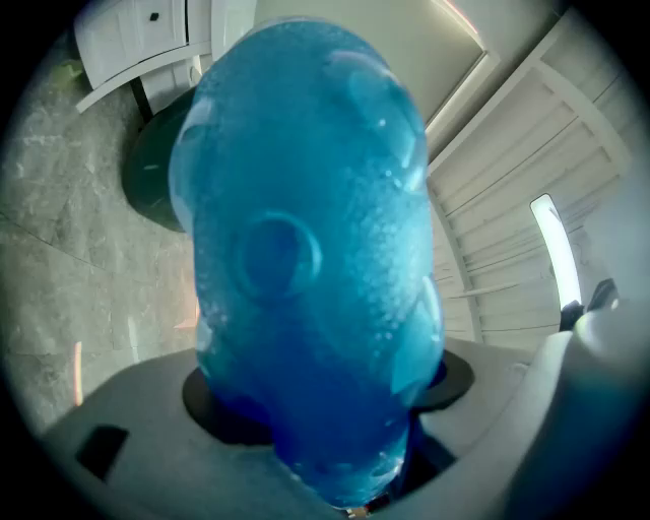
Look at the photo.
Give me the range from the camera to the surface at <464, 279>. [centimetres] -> ~139 cm.
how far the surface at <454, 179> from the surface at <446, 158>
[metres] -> ~0.27 m.
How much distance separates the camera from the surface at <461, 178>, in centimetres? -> ~129 cm.
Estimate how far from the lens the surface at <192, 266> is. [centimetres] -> ~132 cm.
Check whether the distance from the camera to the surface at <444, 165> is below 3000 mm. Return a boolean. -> True
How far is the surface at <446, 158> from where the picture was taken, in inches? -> ~53 in.
